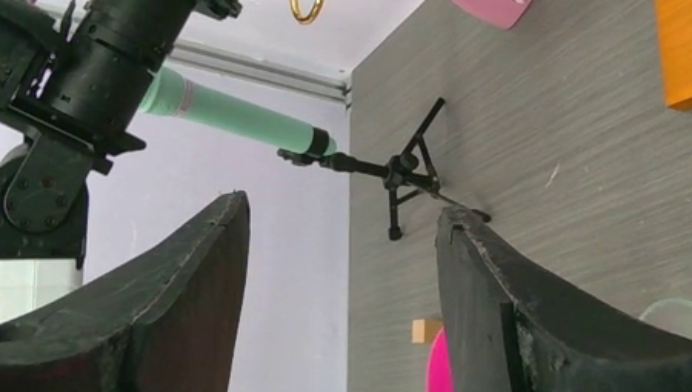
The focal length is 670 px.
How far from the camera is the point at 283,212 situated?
1047 mm

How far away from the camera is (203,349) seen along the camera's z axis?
0.107 m

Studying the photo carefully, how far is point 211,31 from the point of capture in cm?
100.6

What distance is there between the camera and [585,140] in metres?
0.592

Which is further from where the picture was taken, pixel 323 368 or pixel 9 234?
pixel 323 368

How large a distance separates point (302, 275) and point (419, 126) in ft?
1.024

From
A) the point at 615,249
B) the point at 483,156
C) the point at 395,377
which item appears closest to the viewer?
the point at 615,249

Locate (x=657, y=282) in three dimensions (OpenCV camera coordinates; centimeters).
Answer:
(23.5, 6.4, 50.4)

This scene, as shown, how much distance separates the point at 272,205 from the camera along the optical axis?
3.423 feet

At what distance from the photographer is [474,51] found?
0.774m

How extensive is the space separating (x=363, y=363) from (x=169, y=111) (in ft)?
1.564

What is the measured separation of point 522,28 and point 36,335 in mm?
692

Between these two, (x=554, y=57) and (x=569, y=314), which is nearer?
(x=569, y=314)

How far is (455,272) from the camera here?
0.121 m

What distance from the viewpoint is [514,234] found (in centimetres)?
66.2

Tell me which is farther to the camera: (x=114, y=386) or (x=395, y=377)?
(x=395, y=377)

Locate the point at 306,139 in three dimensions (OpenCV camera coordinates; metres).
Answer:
(-0.038, -0.056, 0.649)

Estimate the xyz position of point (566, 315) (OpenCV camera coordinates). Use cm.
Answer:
(2.8, 1.5, 8.4)

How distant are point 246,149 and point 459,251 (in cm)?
95.2

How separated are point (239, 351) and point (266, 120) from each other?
0.443 metres

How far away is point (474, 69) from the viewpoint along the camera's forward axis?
768 millimetres

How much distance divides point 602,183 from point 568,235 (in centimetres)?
5.7

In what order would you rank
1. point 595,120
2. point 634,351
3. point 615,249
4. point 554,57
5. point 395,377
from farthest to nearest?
1. point 395,377
2. point 554,57
3. point 595,120
4. point 615,249
5. point 634,351
